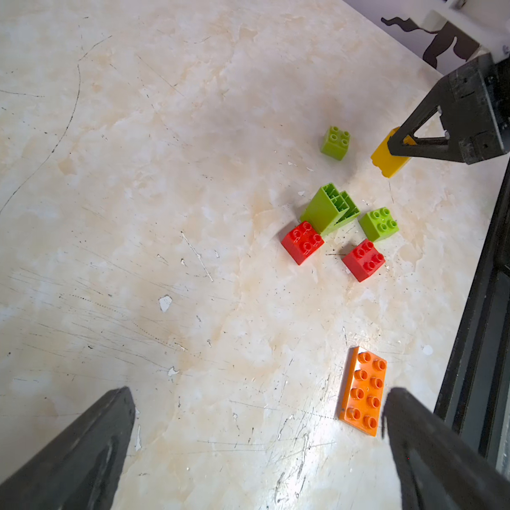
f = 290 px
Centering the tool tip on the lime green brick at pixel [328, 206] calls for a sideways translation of 8cm right.
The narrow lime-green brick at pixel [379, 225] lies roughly 29cm from the fingertips.
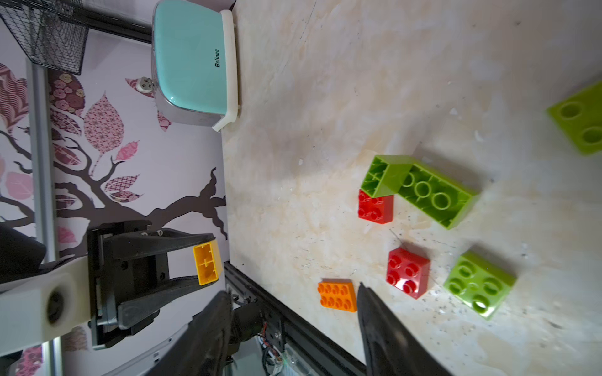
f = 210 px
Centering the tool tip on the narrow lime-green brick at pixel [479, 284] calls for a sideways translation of 14cm right.
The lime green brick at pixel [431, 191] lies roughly 15cm from the fingertips.
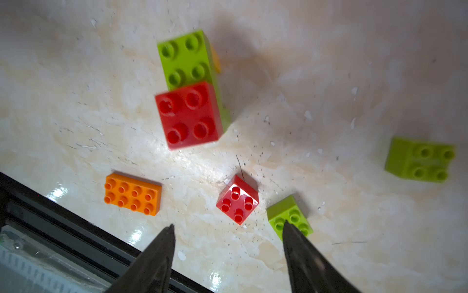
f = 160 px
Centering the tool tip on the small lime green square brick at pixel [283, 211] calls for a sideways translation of 5cm right.
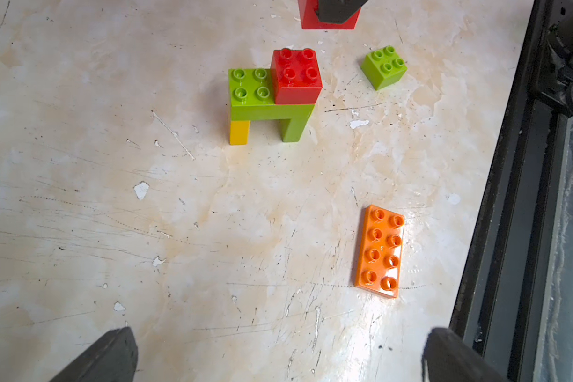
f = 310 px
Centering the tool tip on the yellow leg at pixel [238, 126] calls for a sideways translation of 3cm left.
